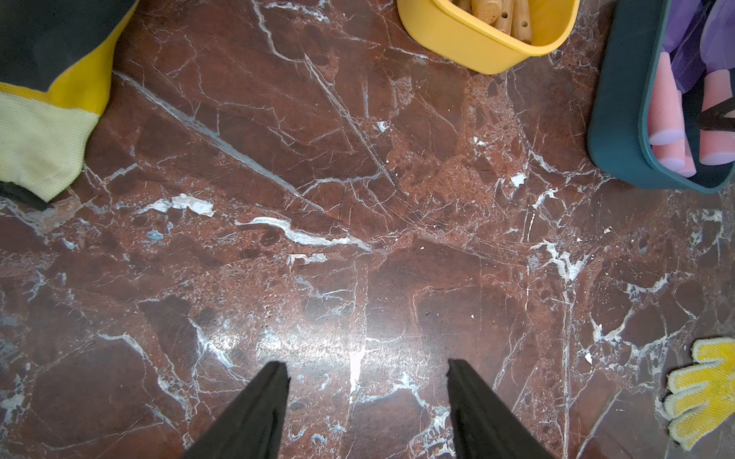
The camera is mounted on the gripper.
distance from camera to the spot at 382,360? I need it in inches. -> 10.4 in
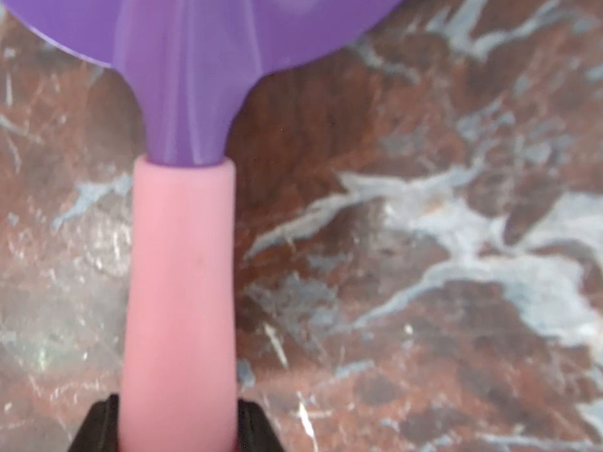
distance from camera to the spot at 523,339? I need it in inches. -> 4.2 in
